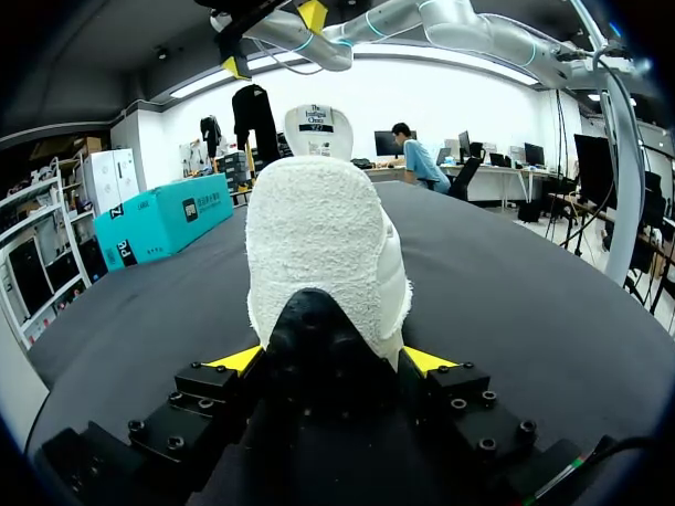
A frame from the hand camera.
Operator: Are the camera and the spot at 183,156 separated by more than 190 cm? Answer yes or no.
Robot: yes
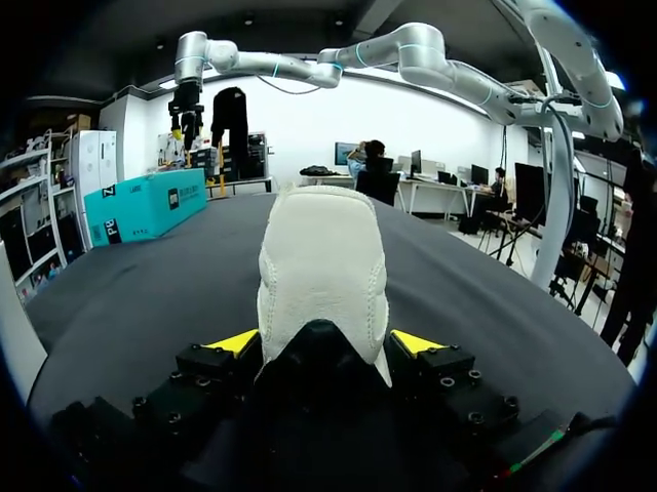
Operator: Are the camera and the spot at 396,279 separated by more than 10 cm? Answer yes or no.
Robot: yes
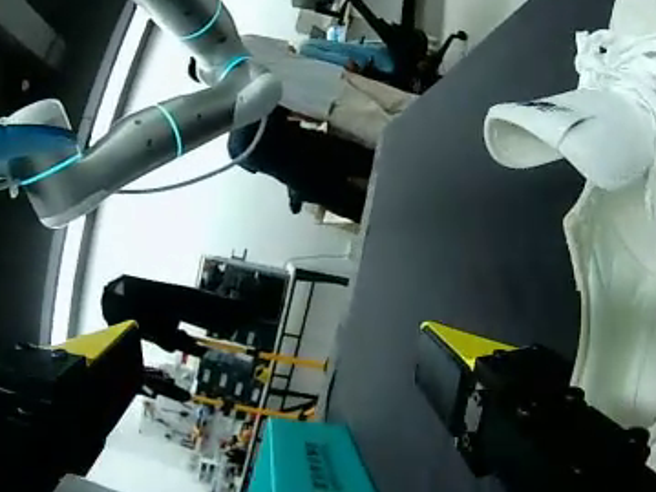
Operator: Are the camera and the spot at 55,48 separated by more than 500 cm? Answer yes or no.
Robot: no
